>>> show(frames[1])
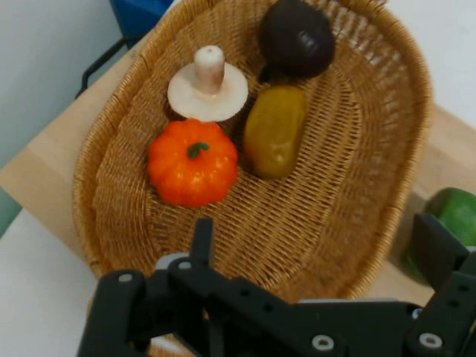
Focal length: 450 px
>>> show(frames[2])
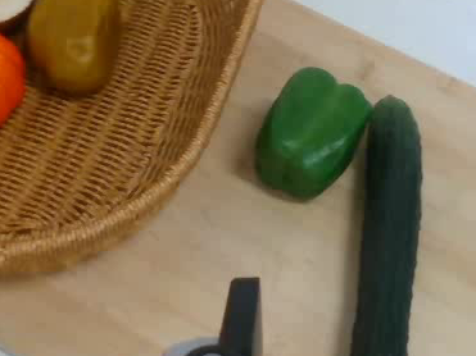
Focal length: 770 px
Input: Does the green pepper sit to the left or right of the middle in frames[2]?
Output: right
